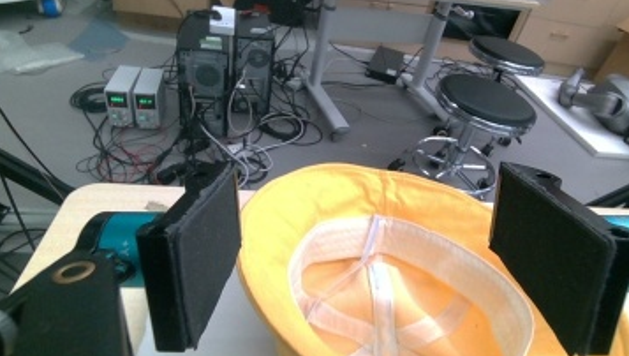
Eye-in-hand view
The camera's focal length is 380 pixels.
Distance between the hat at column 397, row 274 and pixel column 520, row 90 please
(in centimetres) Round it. 264
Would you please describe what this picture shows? A yellow hat lies upside down on a table between two black gripper pads, with round stools, electronic equipment and tangled cables on the grey floor behind.
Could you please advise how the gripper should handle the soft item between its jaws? Grip the fabric gently by its brim so that it isn't crushed or pulled out of shape.
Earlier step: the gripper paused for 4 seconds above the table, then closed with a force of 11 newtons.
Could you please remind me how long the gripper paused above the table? The gripper paused for 4 seconds above the table.
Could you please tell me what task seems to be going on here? The gripper seems to be picking up or placing a yellow hat on the table.
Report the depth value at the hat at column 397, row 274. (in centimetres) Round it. 28
